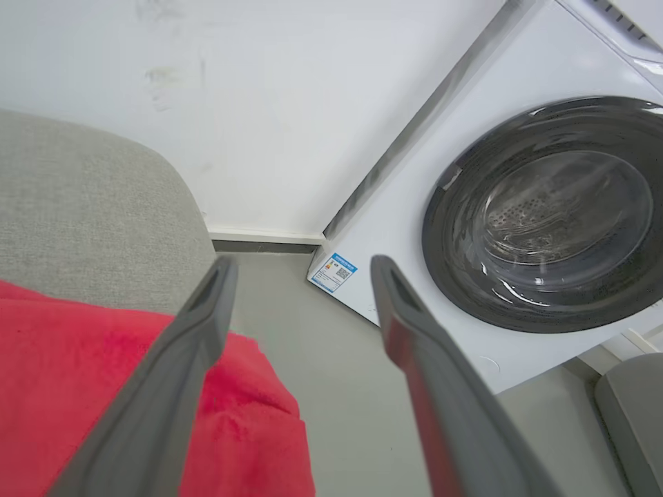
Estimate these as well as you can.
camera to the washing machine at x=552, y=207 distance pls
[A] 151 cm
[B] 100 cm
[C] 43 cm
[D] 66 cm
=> D
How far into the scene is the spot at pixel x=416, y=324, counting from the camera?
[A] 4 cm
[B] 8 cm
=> B
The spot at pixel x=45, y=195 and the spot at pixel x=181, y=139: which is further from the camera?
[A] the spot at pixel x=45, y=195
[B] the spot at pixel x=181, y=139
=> B
